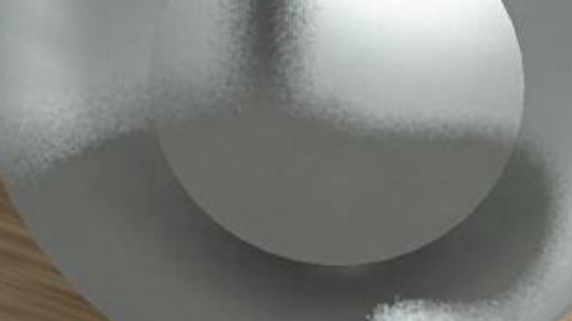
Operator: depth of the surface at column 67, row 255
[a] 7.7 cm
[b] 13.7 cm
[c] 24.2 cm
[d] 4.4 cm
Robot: c
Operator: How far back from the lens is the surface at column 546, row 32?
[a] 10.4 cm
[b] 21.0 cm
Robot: b
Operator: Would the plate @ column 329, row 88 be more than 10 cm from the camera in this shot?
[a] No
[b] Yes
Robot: b
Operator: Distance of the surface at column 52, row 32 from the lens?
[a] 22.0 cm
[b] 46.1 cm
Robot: a
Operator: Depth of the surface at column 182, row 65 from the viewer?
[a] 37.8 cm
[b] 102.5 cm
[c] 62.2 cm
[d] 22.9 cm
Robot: d
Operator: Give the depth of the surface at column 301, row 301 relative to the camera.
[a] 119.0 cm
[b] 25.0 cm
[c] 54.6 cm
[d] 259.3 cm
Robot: b
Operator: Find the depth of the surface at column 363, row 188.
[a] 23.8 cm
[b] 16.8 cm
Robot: a
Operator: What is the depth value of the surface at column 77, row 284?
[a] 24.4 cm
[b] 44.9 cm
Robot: a
